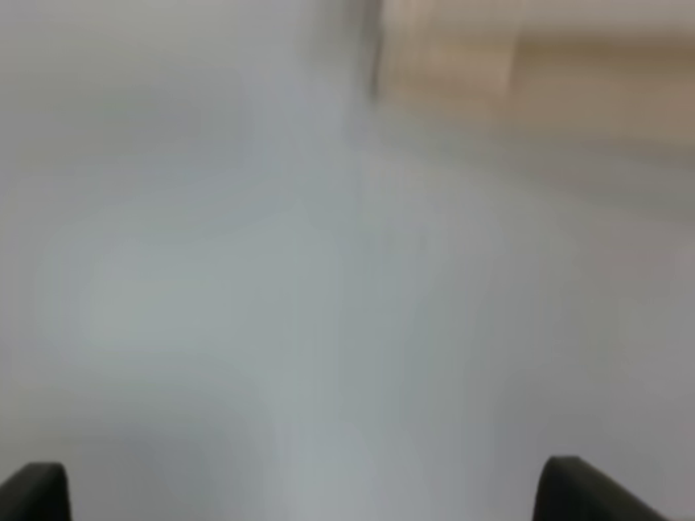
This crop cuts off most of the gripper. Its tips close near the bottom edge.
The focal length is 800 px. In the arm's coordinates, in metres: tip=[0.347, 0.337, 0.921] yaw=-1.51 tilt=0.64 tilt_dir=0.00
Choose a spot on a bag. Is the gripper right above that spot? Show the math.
Bag: pixel (537, 60)
Going straight down, the gripper lands at: (264, 514)
Gap right in the image ≈ 0.111 m
Gap up in the image ≈ 0.180 m
Image right, in the arm's axes = (cos(yaw), sin(yaw)) = (cos(-1.51), sin(-1.51)) = (0.061, -0.998)
Image up, in the arm's axes = (-sin(yaw), cos(yaw)) = (0.998, 0.061)
Move = gap right × image right + gap up × image up = 0.111 × (0.061, -0.998) + 0.180 × (0.998, 0.061) = (0.186, -0.100) m
New position = tip + move = (0.347, 0.337) + (0.186, -0.100) = (0.533, 0.237) m
Distance to move = √(0.186² + (-0.100)²) = 0.211 m
Lined up (within 0.02 m)? 0.211 ≥ 0.02, so no
